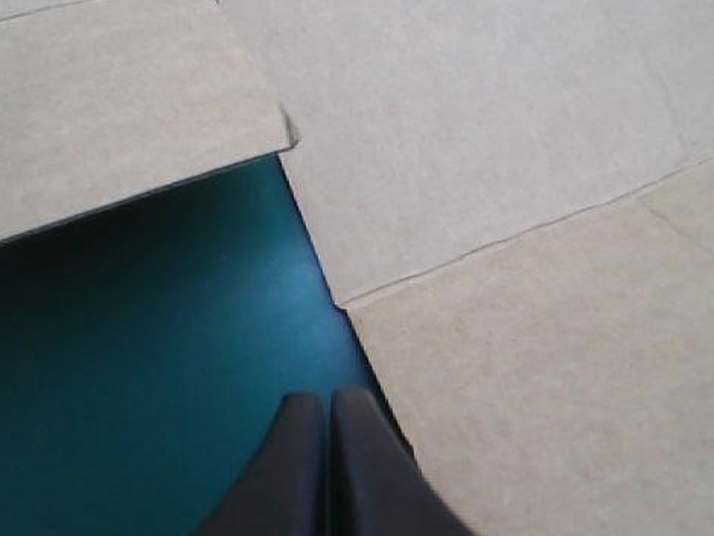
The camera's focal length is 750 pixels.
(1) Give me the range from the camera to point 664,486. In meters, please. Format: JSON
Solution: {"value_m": 0.187}
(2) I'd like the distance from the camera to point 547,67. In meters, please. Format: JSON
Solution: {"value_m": 0.202}
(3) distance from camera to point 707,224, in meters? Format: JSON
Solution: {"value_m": 0.196}
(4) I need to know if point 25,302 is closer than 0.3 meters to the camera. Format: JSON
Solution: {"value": true}
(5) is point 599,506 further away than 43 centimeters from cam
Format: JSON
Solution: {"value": false}
